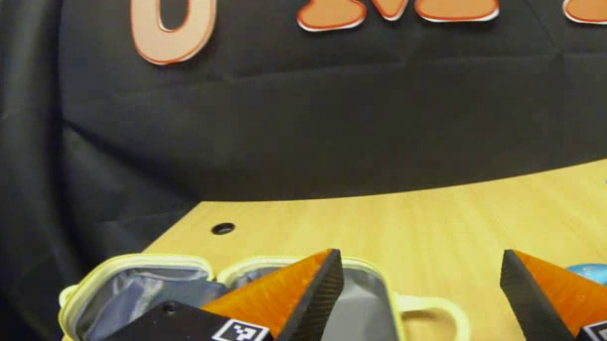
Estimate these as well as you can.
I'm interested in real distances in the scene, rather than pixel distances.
distance from the spot at pixel x=161, y=75 to the spot at pixel x=212, y=256: 45.3 cm
farther target (the spot at pixel x=599, y=151, the spot at pixel x=602, y=192): the spot at pixel x=599, y=151
the spot at pixel x=599, y=151 → the spot at pixel x=525, y=132 length: 24.9 cm
the spot at pixel x=602, y=192–the spot at pixel x=494, y=55 distance: 42.2 cm
depth of the spot at pixel x=212, y=256: 59.5 cm
viewer distance to the spot at pixel x=406, y=57: 54.5 cm
